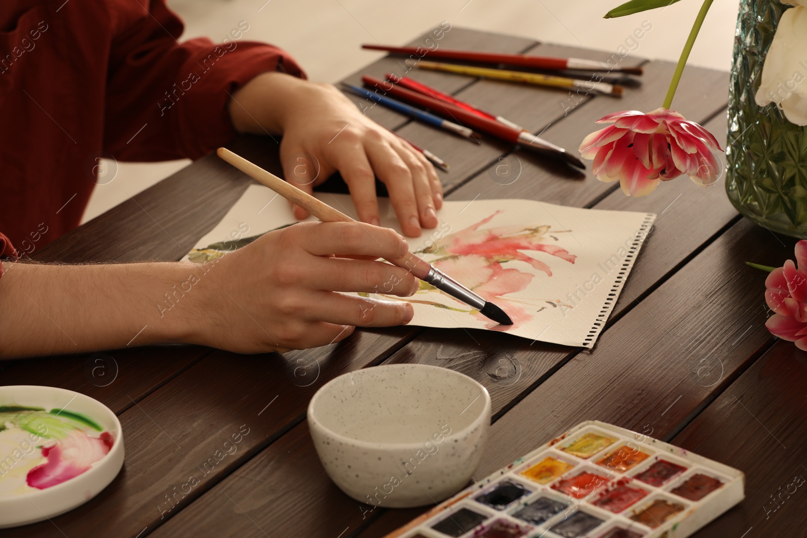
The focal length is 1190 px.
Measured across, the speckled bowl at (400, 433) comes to 87 millimeters.
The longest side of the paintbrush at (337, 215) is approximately 192 millimeters.
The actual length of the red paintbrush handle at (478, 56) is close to 171 millimeters.
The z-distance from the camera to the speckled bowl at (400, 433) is 602 millimeters.
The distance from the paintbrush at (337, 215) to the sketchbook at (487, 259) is 124 millimeters.
